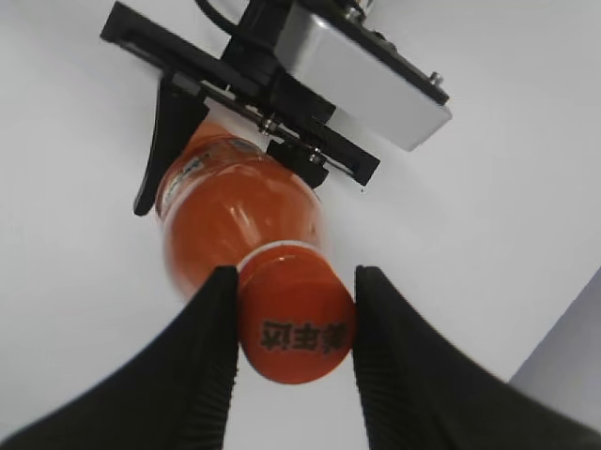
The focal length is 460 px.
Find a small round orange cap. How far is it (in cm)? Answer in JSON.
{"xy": [295, 307], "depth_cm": 10.5}
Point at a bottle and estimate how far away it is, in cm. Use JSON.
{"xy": [232, 208], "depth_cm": 15.1}
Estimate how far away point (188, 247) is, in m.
0.153
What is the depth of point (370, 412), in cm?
10.6
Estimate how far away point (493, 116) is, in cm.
40.1
